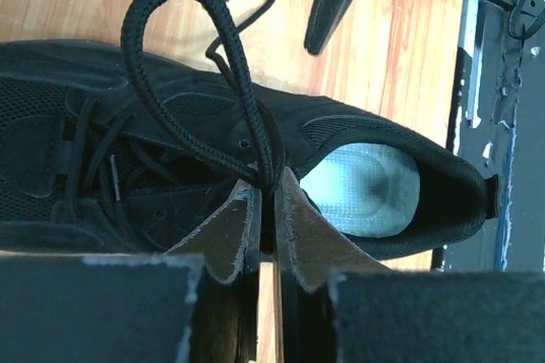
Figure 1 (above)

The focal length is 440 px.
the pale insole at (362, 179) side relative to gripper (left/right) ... Right
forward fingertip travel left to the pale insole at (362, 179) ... 2.0 in
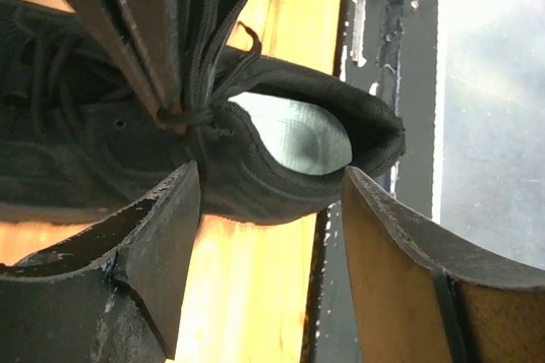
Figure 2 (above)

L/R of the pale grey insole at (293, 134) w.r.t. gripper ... Right
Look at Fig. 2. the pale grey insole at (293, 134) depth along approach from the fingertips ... 3.1 in
